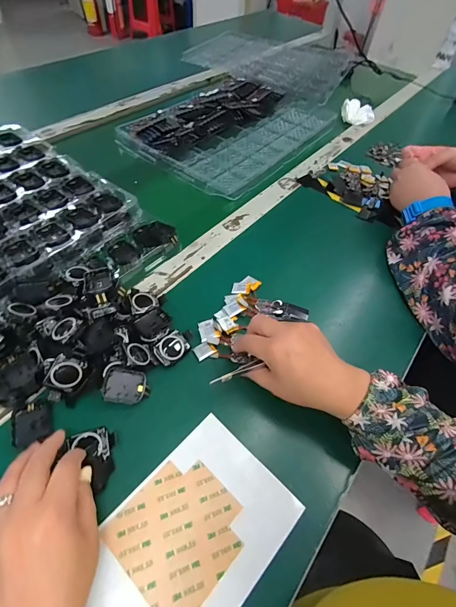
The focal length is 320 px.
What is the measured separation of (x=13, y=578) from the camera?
20.8 cm

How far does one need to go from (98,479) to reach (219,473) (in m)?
0.112

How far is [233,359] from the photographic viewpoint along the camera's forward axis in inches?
15.23

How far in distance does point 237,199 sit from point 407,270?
30.8 centimetres

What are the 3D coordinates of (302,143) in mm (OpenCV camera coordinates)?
(167, -358, 726)

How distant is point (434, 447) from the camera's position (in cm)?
29.3

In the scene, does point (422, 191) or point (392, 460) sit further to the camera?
point (422, 191)

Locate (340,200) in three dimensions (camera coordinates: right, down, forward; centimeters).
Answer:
(20.9, -19.1, 60.1)

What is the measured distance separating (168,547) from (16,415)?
19.4 centimetres

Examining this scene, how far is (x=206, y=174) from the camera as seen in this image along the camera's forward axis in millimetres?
618

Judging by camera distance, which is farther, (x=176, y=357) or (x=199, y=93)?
(x=199, y=93)

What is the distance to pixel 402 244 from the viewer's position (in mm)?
496

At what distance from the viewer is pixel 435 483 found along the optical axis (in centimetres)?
29.2

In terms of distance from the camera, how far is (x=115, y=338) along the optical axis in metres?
0.375

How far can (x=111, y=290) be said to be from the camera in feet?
1.301

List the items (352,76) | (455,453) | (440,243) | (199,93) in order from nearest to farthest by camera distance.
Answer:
(455,453) → (440,243) → (199,93) → (352,76)

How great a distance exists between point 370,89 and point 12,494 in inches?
50.65

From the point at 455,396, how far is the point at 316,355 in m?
0.557

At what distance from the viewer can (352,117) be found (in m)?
0.800

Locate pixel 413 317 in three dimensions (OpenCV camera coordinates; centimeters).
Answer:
(25.9, 1.9, 45.4)

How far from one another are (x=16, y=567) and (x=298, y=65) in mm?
1254

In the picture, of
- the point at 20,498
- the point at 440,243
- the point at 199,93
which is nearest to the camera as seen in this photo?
the point at 20,498

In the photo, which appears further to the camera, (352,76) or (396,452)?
(352,76)
